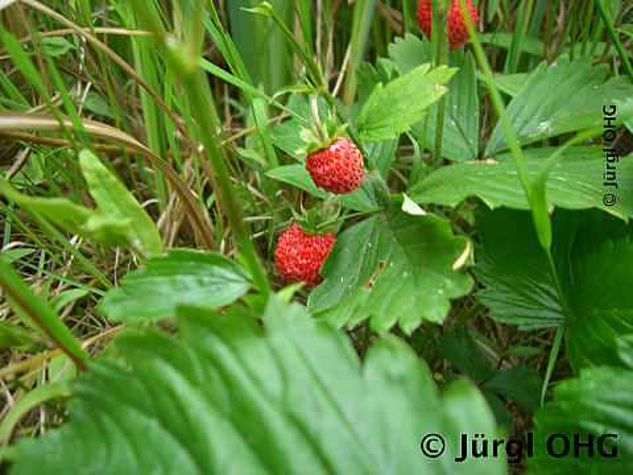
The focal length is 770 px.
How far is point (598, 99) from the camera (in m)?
0.202
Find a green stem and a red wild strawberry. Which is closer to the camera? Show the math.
Green stem: at (220, 169), depth ≈ 12.7 cm
Red wild strawberry: at (302, 255), depth ≈ 17.5 cm
Compare the depths: 12.7 < 17.5
Closer to the camera: green stem
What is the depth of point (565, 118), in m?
0.201
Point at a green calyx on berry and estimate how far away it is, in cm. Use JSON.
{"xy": [319, 131], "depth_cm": 16.4}
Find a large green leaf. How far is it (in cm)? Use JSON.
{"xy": [396, 268], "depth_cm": 16.7}
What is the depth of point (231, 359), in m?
0.128
